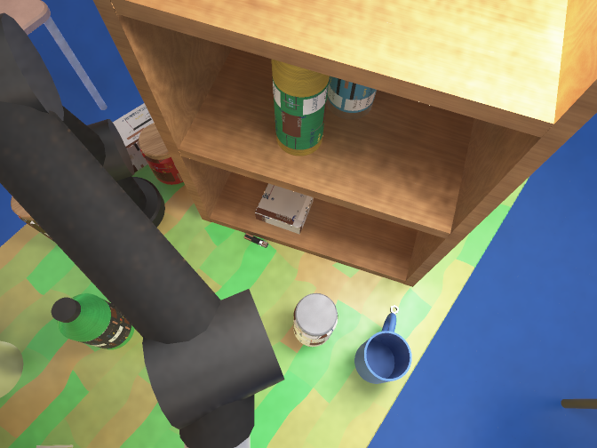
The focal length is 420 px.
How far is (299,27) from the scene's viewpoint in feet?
1.104

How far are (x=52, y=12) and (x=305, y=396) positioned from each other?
2.057m

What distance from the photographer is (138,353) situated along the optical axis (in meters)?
0.685

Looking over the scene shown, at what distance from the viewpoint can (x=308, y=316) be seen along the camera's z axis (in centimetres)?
59.1

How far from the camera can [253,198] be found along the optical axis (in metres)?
0.774

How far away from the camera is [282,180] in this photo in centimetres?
53.6

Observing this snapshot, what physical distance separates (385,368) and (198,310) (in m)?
0.434

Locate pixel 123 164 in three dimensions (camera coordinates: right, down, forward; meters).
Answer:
(-0.239, -0.081, 0.590)

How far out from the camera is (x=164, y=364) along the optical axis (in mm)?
323

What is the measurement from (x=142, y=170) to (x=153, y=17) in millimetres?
500

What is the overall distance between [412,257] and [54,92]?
1.841 feet

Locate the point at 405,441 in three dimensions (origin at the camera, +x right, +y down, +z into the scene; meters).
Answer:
(0.327, 0.663, 1.269)

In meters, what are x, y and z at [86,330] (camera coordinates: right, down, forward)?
(-0.281, 0.141, 0.575)

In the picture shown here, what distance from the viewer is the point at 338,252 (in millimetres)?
735

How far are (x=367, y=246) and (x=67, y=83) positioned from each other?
5.269ft

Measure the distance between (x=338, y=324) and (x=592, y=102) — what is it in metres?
0.514

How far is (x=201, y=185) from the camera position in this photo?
0.669 m

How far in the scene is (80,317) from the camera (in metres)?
0.563
